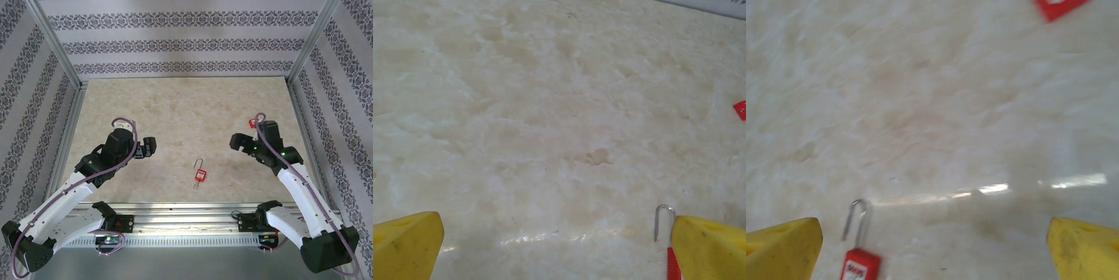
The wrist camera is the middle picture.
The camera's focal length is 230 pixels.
Please tell me the depth of the shackle at (656, 223) as seen from the camera. Answer in meters.
Answer: approx. 0.336 metres
